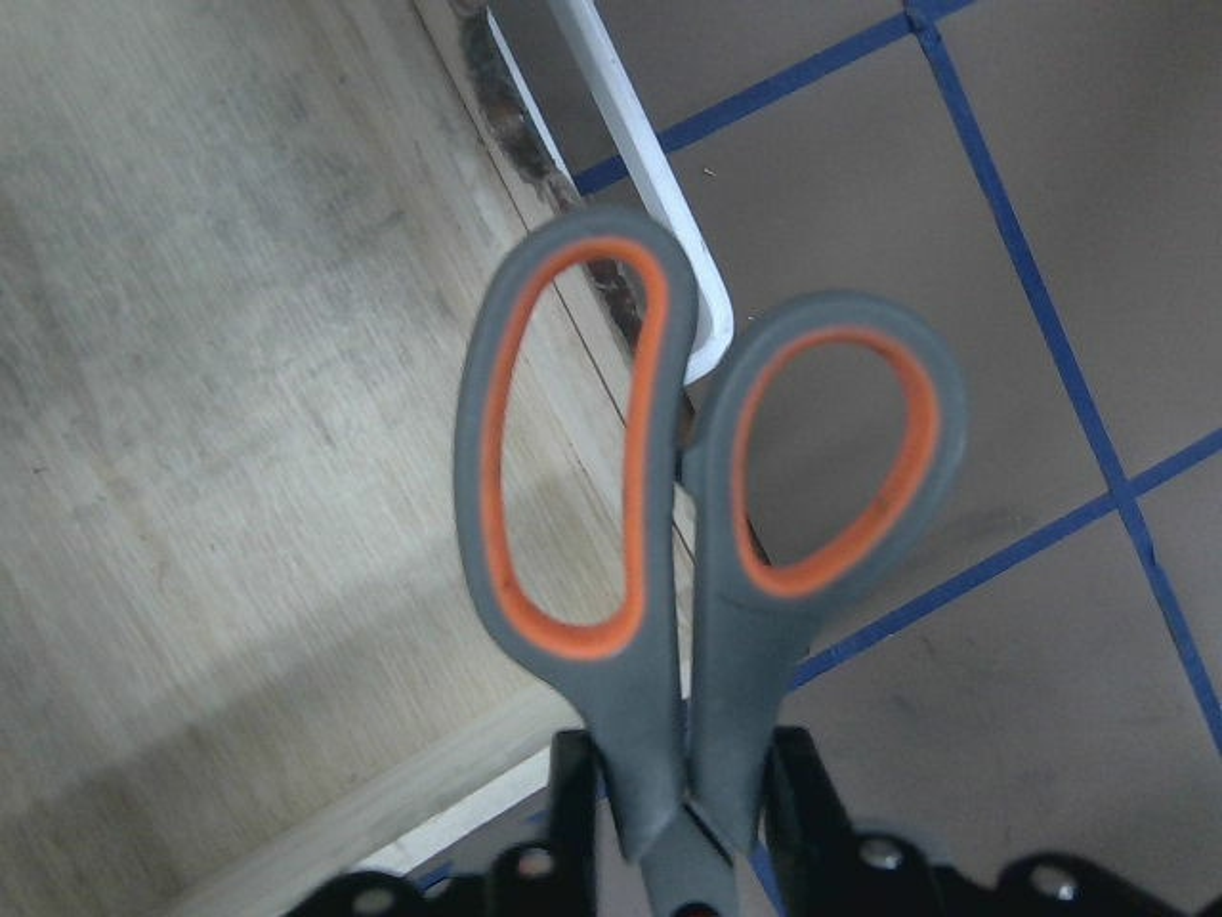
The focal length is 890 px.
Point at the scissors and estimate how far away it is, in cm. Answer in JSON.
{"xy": [659, 518], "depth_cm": 13.7}
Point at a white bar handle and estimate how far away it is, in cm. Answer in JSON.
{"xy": [673, 205], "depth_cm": 25.3}
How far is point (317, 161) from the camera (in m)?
0.26
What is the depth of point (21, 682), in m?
0.25
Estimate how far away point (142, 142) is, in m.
0.25
